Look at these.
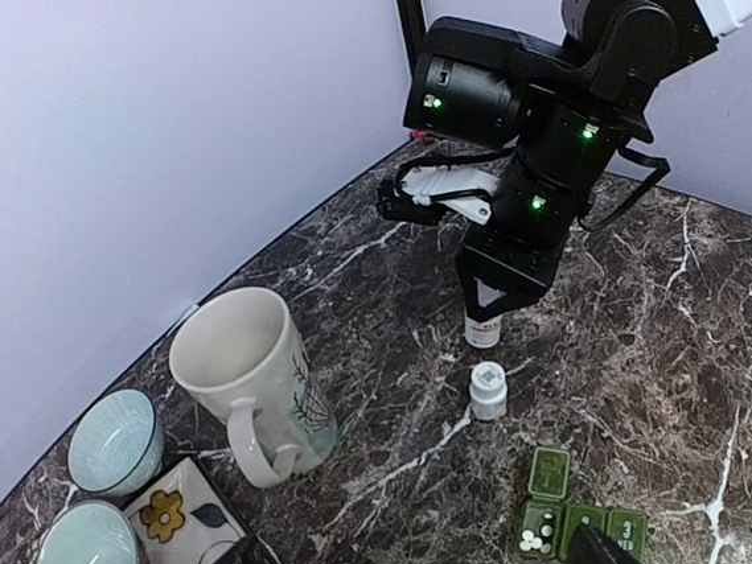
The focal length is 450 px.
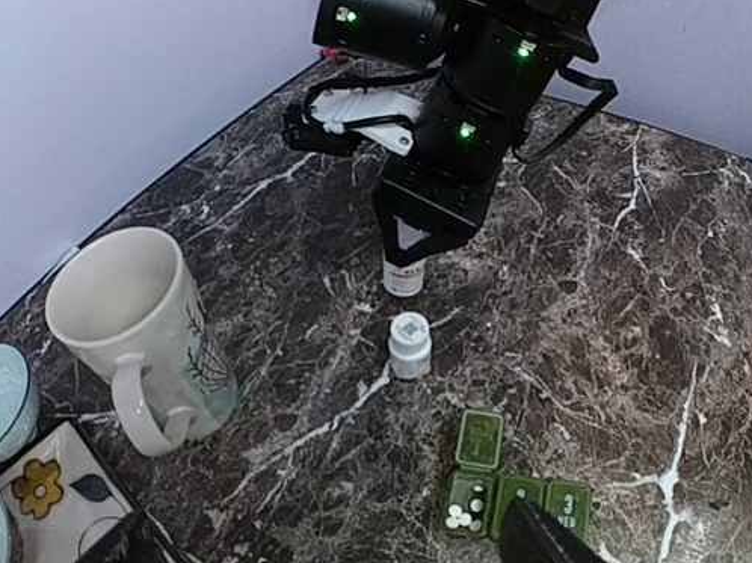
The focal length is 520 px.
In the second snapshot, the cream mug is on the left.
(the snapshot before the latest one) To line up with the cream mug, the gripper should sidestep left.
